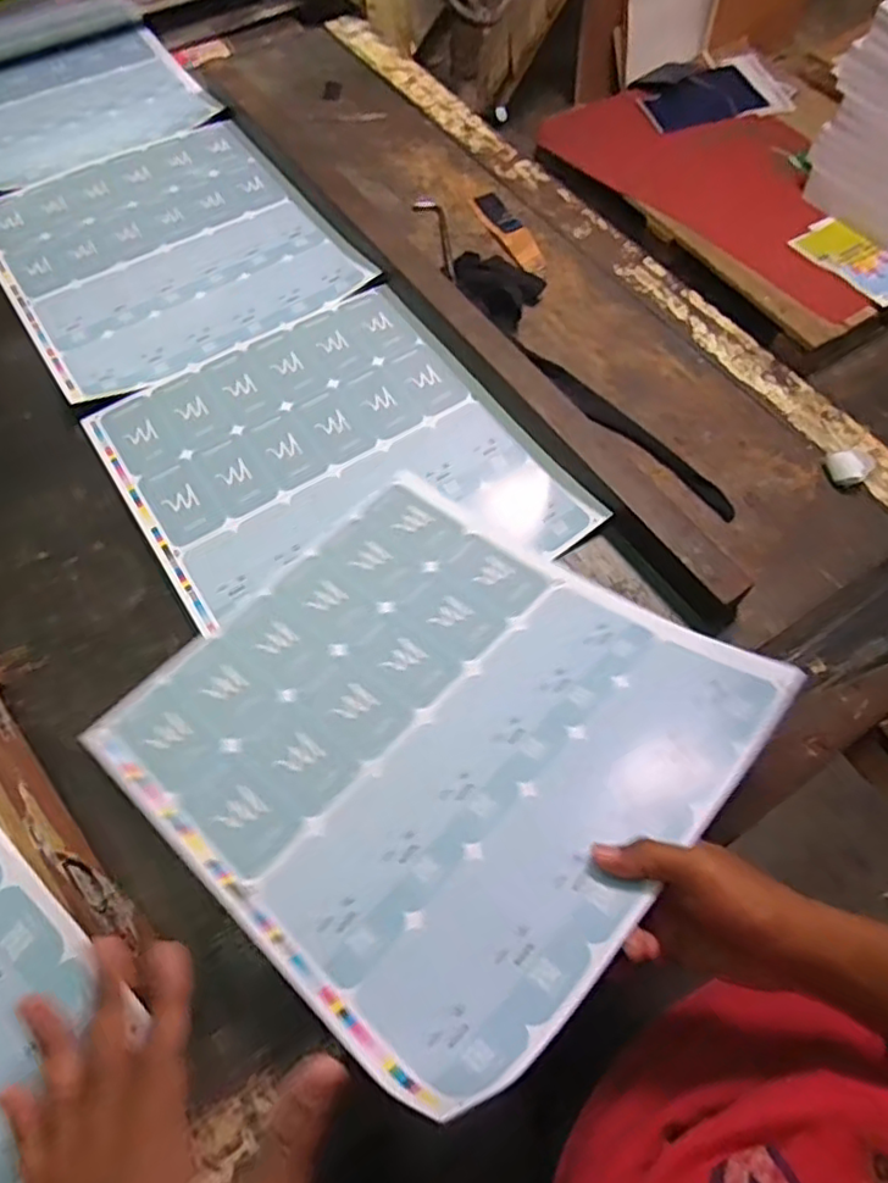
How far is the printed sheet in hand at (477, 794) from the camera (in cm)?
52.2
